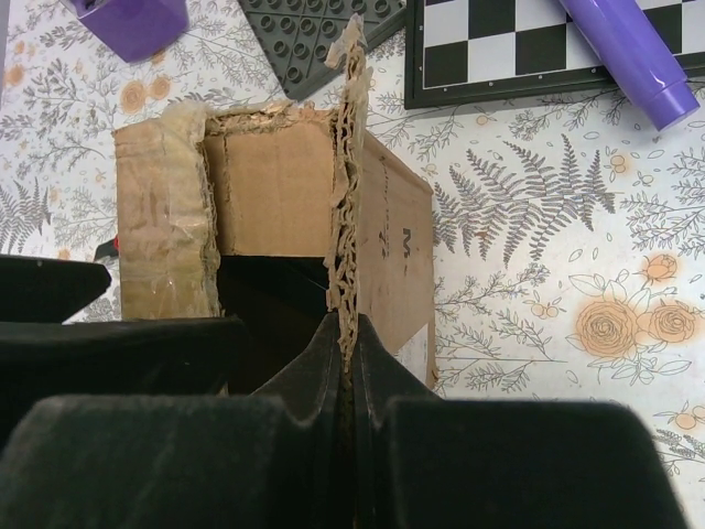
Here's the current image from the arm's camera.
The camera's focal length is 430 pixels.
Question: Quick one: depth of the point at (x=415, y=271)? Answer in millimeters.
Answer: 275

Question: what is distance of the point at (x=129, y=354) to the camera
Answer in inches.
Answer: 4.2

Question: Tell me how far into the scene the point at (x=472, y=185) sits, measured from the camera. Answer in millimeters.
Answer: 355

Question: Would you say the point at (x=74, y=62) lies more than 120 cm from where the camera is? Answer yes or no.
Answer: No

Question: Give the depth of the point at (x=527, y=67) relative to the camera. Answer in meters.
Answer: 0.326

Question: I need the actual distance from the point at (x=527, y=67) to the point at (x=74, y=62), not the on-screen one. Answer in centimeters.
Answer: 53.7

